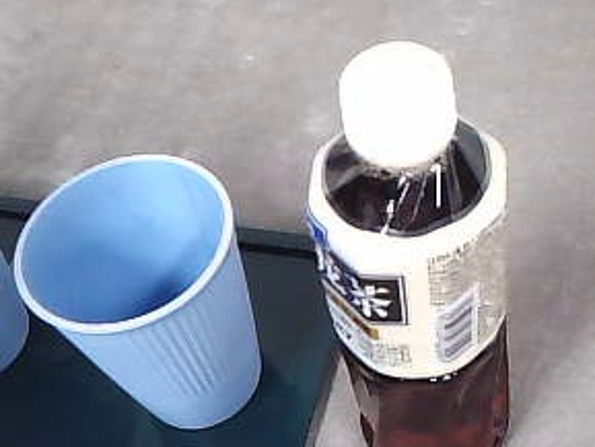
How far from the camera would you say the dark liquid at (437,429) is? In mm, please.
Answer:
354mm.
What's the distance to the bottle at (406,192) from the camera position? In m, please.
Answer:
0.258m.
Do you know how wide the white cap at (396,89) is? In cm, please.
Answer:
3.0cm.
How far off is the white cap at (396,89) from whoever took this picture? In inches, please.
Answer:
9.8in.
